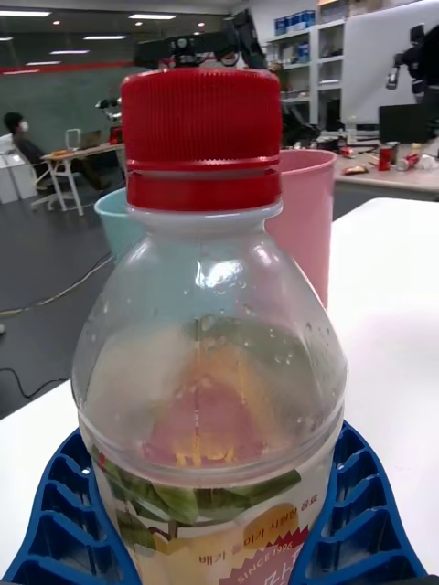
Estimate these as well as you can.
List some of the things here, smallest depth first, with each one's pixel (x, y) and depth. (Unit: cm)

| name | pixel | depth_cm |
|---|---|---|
| light blue cup | [123, 232] | 34.9 |
| pink plastic cup | [302, 229] | 45.2 |
| wooden desk | [353, 178] | 158.2 |
| red can | [385, 158] | 158.5 |
| laptop | [401, 123] | 208.0 |
| wooden desk | [59, 166] | 471.3 |
| laptop | [91, 139] | 476.1 |
| white shelf | [335, 23] | 604.6 |
| blue can | [310, 17] | 625.3 |
| white shelf | [329, 59] | 635.0 |
| blue can | [301, 25] | 640.6 |
| blue can | [303, 47] | 655.1 |
| blue can | [280, 24] | 667.6 |
| white shelf | [286, 37] | 668.8 |
| white shelf | [289, 67] | 688.8 |

